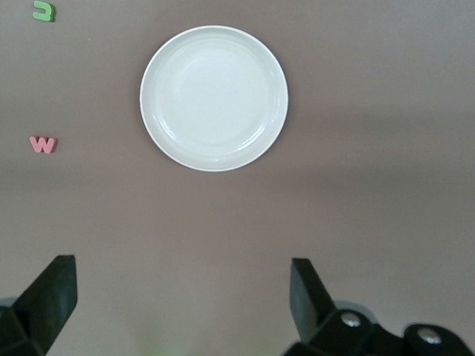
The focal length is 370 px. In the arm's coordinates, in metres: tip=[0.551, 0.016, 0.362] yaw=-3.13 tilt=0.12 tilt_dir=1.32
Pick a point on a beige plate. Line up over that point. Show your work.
Beige plate: at (213, 98)
Where the gripper would land: (208, 115)
Error right in the image ≈ 0.006 m
Error up in the image ≈ 0.025 m
Image right, in the arm's axes = (cos(yaw), sin(yaw)) = (cos(-3.13), sin(-3.13)) = (-1.000, -0.012)
Image up, in the arm's axes = (-sin(yaw), cos(yaw)) = (0.012, -1.000)
Move = error right · image right + error up · image up = 0.006 · (-1.000, -0.012) + 0.025 · (0.012, -1.000) = (-0.006, -0.025) m
Goal = tip + move = (0.551, 0.016) + (-0.006, -0.025) = (0.545, -0.009) m
Length of the move = √((-0.006)² + (-0.025)²) = 0.026 m
Already lined up (within 0.02 m)? 0.026 ≥ 0.02, so no
